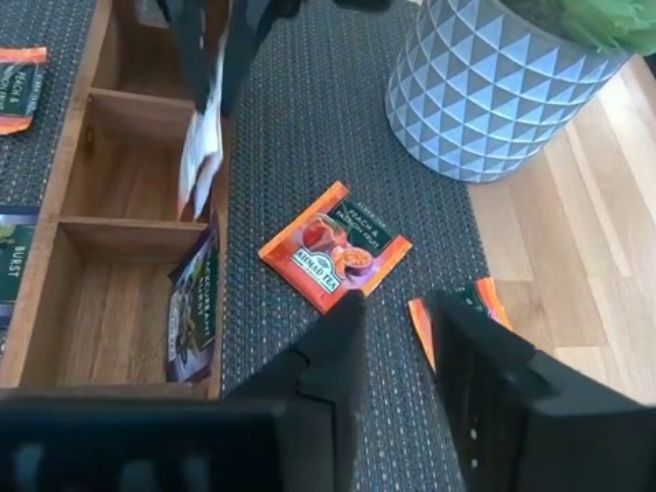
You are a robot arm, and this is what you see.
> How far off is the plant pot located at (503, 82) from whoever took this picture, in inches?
9.9 in
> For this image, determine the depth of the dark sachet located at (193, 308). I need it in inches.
8.0 in
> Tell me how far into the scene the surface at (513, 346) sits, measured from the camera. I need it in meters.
0.072 m
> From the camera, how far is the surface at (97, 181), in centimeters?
25.4 cm
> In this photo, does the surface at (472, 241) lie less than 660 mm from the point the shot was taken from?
yes
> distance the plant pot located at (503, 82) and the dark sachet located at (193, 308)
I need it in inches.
8.3 in
